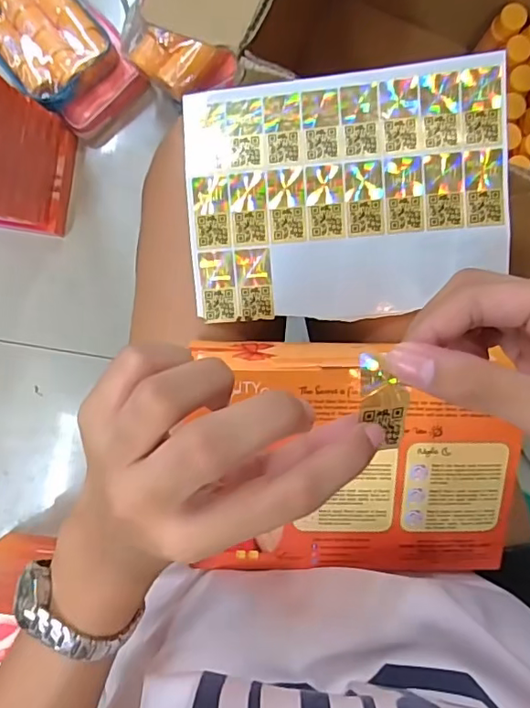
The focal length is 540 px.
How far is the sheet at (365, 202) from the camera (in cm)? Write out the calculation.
Endpoints: (186, 186), (508, 188)
Real span ≈ 17.5 cm
Span in the image = √((508 - 186)² + (188 - 186)²) = 322 px
Depth = focal length · real span / span in the image = 540 · 17.5 / 322 = 29.3 cm
